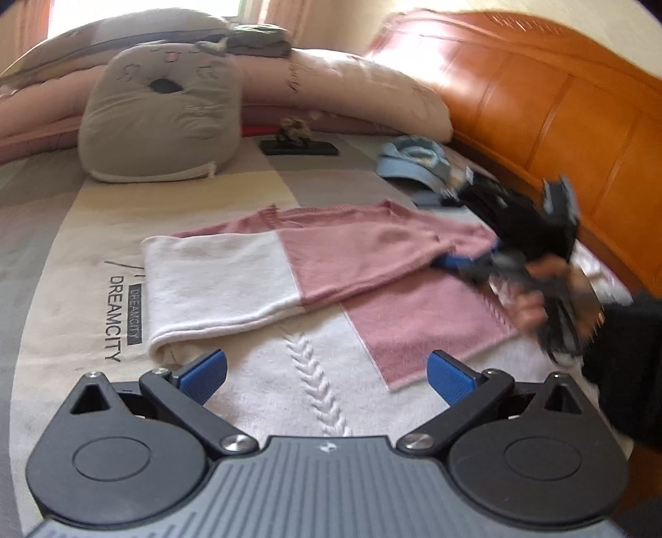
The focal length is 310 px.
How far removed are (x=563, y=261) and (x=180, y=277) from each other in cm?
35.6

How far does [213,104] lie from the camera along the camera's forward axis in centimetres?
44.2

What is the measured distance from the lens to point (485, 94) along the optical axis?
83.0cm

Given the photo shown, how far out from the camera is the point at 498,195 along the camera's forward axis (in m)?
0.23

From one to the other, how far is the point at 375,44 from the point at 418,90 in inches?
34.18

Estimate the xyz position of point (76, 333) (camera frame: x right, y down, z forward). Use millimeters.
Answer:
(-218, 47, 199)

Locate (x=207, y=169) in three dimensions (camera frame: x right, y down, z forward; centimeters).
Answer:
(-19.0, -17.4, 43.7)

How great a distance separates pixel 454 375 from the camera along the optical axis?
111 mm

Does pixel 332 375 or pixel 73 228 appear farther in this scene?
pixel 73 228

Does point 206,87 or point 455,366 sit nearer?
point 455,366

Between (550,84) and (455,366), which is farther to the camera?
(550,84)

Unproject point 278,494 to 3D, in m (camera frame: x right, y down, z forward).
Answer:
(-0.009, 0.038, 0.045)

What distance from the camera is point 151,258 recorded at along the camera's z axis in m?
0.28

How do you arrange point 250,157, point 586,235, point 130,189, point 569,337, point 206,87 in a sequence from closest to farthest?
point 569,337 → point 130,189 → point 206,87 → point 250,157 → point 586,235

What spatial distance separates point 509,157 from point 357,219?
0.73m

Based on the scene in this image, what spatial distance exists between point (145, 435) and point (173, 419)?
0.58 inches

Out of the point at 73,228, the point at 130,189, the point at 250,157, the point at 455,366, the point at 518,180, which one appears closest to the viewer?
the point at 455,366

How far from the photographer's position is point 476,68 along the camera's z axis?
0.84 m

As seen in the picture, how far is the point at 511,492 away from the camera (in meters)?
0.04

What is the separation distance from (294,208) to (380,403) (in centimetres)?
28.1

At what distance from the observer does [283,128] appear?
0.57m

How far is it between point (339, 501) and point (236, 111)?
0.57m

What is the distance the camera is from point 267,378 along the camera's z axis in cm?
21.7
